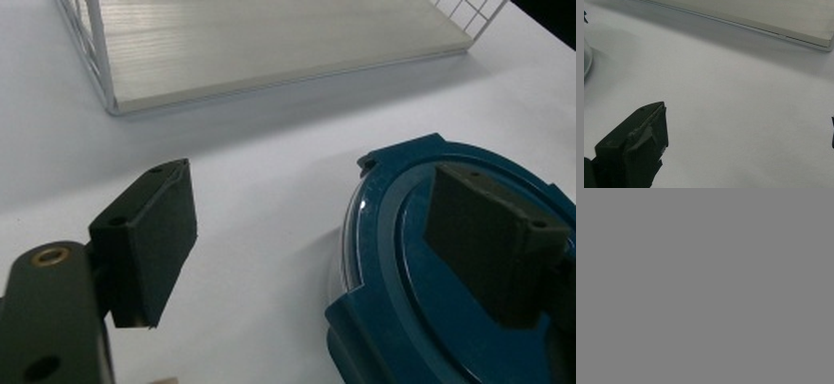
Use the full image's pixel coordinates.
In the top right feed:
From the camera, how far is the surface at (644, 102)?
Roughly 23.1 cm
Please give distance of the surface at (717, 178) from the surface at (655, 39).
Roughly 21.5 cm
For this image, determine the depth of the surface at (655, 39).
Roughly 30.1 cm
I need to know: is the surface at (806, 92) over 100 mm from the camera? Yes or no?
Yes
